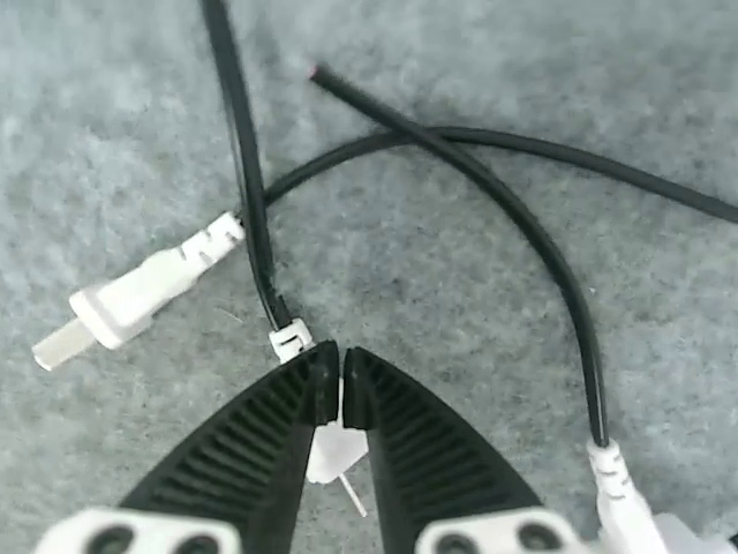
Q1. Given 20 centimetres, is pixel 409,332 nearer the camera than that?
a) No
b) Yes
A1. b

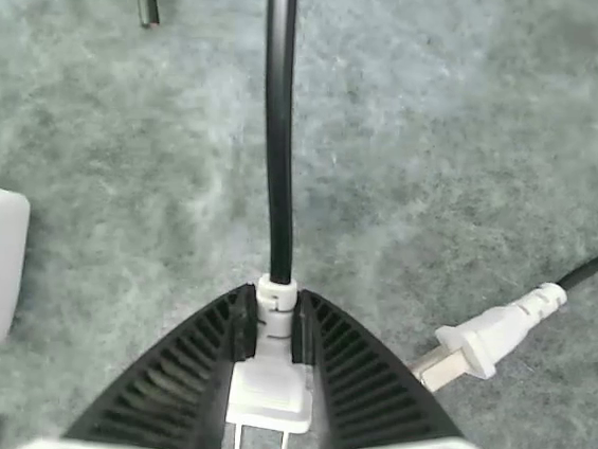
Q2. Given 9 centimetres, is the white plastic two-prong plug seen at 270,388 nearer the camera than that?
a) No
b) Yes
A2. a

